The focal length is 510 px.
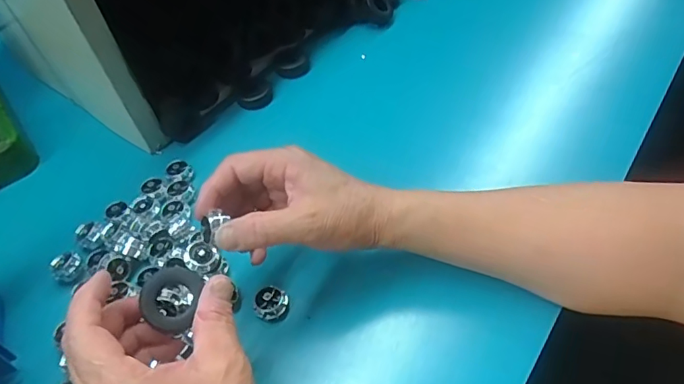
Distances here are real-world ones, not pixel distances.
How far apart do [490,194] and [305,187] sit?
4.91 inches

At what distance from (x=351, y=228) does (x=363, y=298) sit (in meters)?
0.070

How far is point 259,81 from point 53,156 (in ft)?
0.818

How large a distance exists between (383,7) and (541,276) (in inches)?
15.49

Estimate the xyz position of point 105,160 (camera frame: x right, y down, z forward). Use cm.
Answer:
(-25.6, -3.5, 54.8)

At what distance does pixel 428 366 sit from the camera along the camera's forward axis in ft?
1.108

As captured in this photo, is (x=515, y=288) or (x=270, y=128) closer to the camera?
(x=515, y=288)

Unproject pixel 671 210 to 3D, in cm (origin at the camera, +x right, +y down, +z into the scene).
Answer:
(20.3, 1.1, 31.2)

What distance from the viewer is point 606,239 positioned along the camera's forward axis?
315 mm

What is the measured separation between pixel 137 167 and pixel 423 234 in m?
0.337

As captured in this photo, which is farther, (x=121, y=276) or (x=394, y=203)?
(x=121, y=276)

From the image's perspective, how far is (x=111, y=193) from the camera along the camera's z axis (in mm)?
537

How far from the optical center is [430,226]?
0.332 meters

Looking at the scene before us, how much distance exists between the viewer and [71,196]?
55.1 cm

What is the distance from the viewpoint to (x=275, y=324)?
0.362m

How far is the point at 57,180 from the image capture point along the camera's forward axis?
1.837ft

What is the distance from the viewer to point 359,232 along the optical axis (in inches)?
12.80

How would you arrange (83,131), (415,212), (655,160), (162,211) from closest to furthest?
(415,212) → (162,211) → (83,131) → (655,160)

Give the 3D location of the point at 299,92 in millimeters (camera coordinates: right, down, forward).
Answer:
(-50, -117, 596)

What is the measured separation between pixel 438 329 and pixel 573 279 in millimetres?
94

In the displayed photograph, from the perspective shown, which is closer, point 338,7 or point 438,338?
point 438,338

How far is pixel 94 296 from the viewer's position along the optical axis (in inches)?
10.42

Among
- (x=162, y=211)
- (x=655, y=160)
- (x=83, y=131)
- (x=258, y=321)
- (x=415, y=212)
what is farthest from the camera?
(x=655, y=160)
